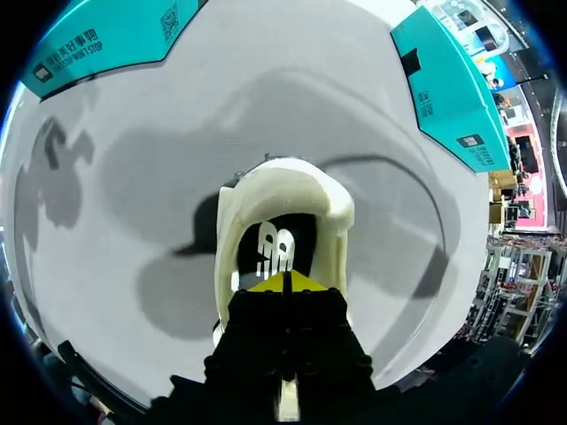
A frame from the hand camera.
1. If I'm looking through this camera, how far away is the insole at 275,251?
12.9 centimetres
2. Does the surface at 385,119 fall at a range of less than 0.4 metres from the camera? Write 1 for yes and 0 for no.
1
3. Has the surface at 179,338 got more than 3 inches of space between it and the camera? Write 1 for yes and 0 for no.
1
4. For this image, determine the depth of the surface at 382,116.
22.5 centimetres
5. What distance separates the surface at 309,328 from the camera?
6.2 centimetres
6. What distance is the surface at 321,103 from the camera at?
19.7 centimetres
